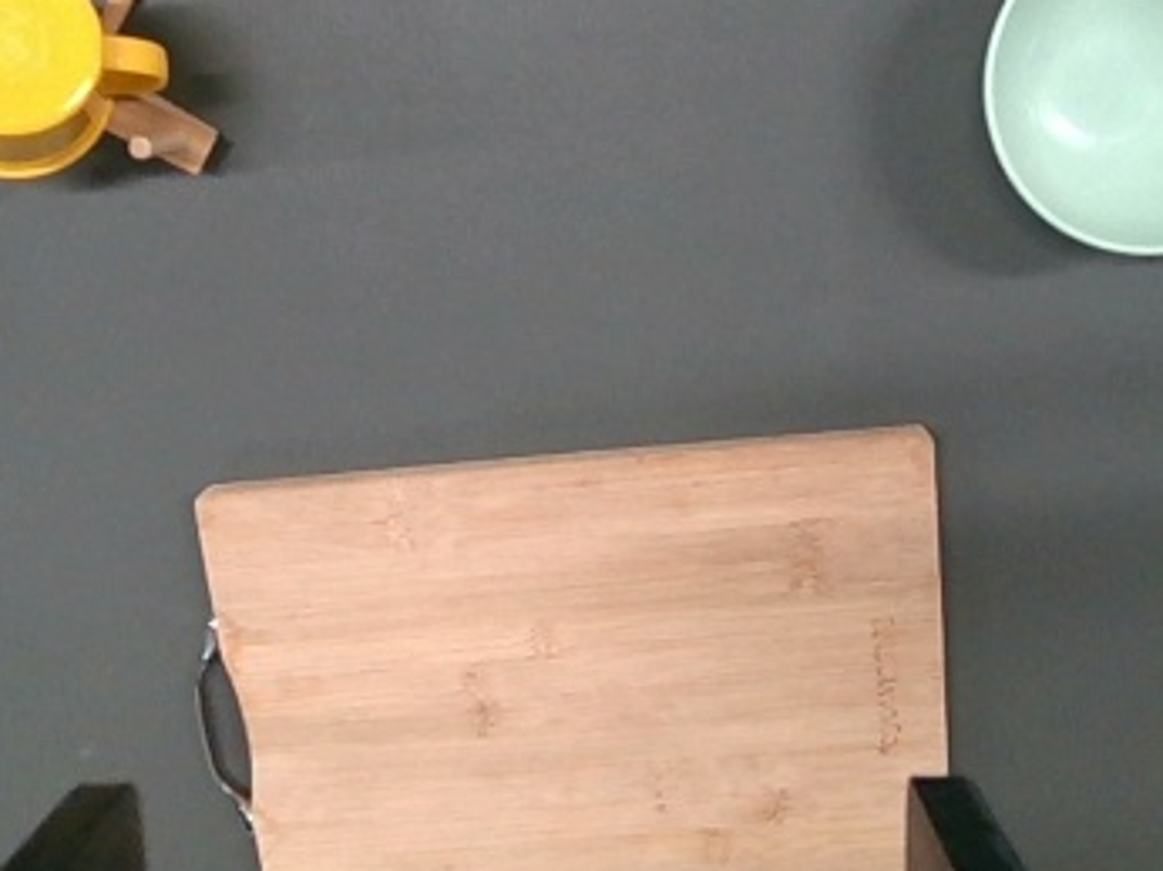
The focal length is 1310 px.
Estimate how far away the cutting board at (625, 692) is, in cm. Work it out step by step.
Real size ~ 32.4 cm
Edges: (245, 723), (942, 667)
Size in the image = sqrt((942 - 245)**2 + (723 - 667)**2) = 699 px
Depth = focal length * real size / size in the image = 1310 * 32.4 / 699 = 60.7 cm
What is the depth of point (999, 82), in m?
0.515
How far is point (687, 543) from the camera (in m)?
0.581
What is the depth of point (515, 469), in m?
0.579
